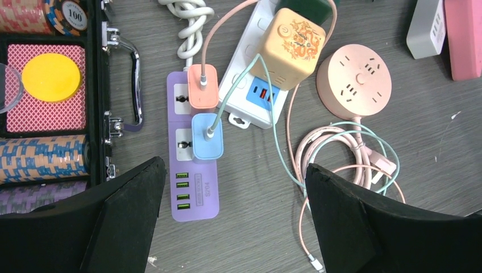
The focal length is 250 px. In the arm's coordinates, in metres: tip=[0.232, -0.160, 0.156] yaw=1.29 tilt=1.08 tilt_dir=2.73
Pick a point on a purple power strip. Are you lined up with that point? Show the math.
Purple power strip: pixel (195, 195)
Going straight down, the gripper lands at: (211, 174)
Error right in the image ≈ -0.015 m
Error up in the image ≈ -0.022 m
Image right, in the arm's axes = (cos(yaw), sin(yaw)) = (cos(1.29), sin(1.29)) = (0.277, 0.961)
Image up, in the arm's axes = (-sin(yaw), cos(yaw)) = (-0.961, 0.277)
Move = error right × image right + error up × image up = -0.015 × (0.277, 0.961) + (-0.022) × (-0.961, 0.277) = (0.017, -0.021) m
New position = tip + move = (0.232, -0.160) + (0.017, -0.021) = (0.249, -0.181) m
Distance to move = √(0.017² + (-0.021)²) = 0.027 m
Lined up (within 0.02 m)? 0.027 ≥ 0.02, so no
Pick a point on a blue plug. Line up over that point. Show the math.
Blue plug: pixel (208, 146)
Going straight down, the gripper lands at: (211, 174)
Error right in the image ≈ -0.009 m
Error up in the image ≈ 0.023 m
Image right, in the arm's axes = (cos(yaw), sin(yaw)) = (cos(1.29), sin(1.29)) = (0.277, 0.961)
Image up, in the arm's axes = (-sin(yaw), cos(yaw)) = (-0.961, 0.277)
Move = error right × image right + error up × image up = -0.009 × (0.277, 0.961) + 0.023 × (-0.961, 0.277) = (-0.025, -0.002) m
New position = tip + move = (0.232, -0.160) + (-0.025, -0.002) = (0.207, -0.162) m
Distance to move = √((-0.025)² + (-0.002)²) = 0.025 m
Lined up to begin with (within 0.02 m)? 0.025 ≥ 0.02, so no
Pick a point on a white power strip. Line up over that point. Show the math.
White power strip: pixel (248, 107)
Going straight down, the gripper lands at: (211, 174)
Error right in the image ≈ 0.041 m
Error up in the image ≈ 0.075 m
Image right, in the arm's axes = (cos(yaw), sin(yaw)) = (cos(1.29), sin(1.29)) = (0.277, 0.961)
Image up, in the arm's axes = (-sin(yaw), cos(yaw)) = (-0.961, 0.277)
Move = error right × image right + error up × image up = 0.041 × (0.277, 0.961) + 0.075 × (-0.961, 0.277) = (-0.061, 0.060) m
New position = tip + move = (0.232, -0.160) + (-0.061, 0.060) = (0.171, -0.100) m
Distance to move = √((-0.061)² + 0.060²) = 0.086 m
Lined up to begin with (within 0.02 m)? 0.086 ≥ 0.02, so no
